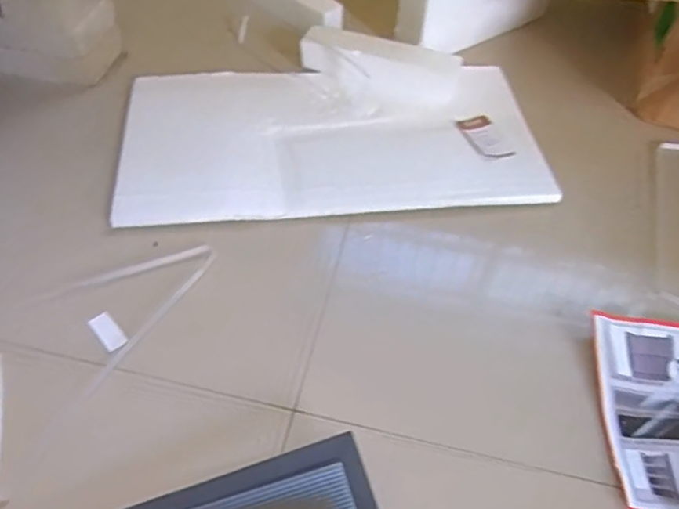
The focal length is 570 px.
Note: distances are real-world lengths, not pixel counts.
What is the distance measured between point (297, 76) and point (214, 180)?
249mm

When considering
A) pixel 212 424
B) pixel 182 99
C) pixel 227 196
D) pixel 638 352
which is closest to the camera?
pixel 212 424

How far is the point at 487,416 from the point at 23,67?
0.82 meters

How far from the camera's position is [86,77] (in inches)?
33.55

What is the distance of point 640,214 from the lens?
2.449 ft

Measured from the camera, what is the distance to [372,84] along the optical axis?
0.84 meters

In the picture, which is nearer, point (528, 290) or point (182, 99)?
point (528, 290)

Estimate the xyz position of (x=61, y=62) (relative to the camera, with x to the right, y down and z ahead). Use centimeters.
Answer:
(-40.1, -27.8, 82.4)

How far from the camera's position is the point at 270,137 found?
800mm

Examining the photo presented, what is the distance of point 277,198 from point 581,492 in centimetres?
46.4

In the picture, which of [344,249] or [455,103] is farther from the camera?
[455,103]

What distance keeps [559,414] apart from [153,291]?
0.45 metres

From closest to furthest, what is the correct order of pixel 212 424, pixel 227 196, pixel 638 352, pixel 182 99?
pixel 212 424, pixel 638 352, pixel 227 196, pixel 182 99

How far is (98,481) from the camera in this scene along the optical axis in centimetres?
52.1

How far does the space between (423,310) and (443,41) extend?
0.49 metres

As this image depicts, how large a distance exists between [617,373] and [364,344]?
0.27 meters

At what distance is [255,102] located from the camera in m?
0.84

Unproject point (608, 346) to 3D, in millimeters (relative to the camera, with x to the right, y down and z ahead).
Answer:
(287, 98, 610)

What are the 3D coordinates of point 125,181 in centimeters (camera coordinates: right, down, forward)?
(-27.4, -9.4, 72.8)

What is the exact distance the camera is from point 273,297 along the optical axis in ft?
2.09

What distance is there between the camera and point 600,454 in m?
0.54

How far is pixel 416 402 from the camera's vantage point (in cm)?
58.1

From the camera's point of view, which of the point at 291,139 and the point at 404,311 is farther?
the point at 291,139
